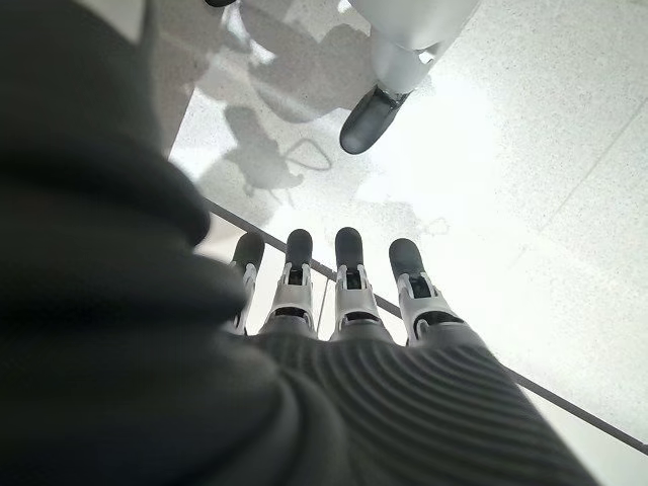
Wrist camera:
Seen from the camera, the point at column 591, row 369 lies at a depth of 594mm.
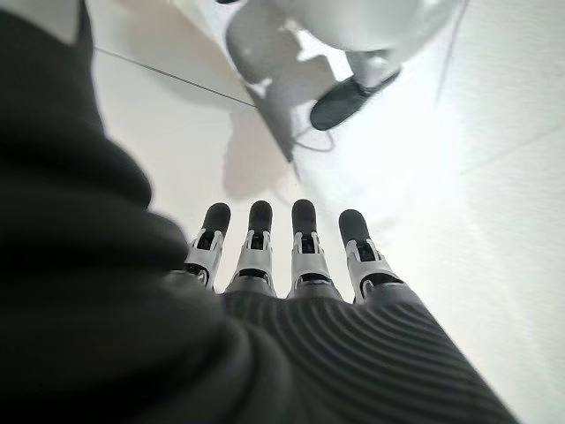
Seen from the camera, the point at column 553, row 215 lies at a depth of 477mm.
